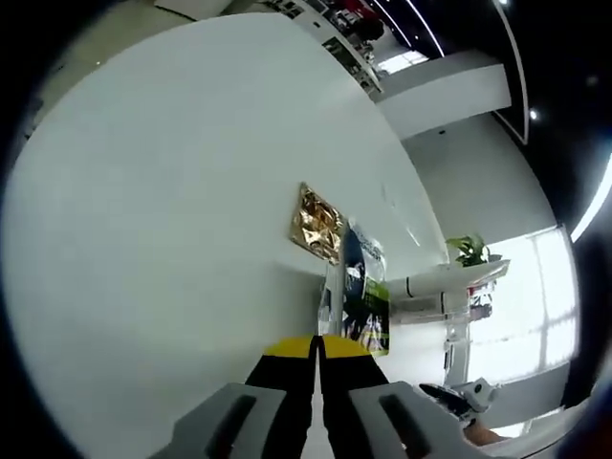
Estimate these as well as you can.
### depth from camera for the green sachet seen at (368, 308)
It's 8.5 inches away.

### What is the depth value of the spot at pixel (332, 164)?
9.6 inches or so.

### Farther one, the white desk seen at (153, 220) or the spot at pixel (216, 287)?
The more distant is the spot at pixel (216, 287).

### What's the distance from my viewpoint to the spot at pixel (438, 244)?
The spot at pixel (438, 244) sits about 39.3 inches away.

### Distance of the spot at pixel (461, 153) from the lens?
The spot at pixel (461, 153) sits about 89.8 inches away.

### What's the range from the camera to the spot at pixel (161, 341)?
Somewhere near 2.8 inches.

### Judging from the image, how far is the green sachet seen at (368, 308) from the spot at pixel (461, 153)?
That's roughly 131.2 inches.

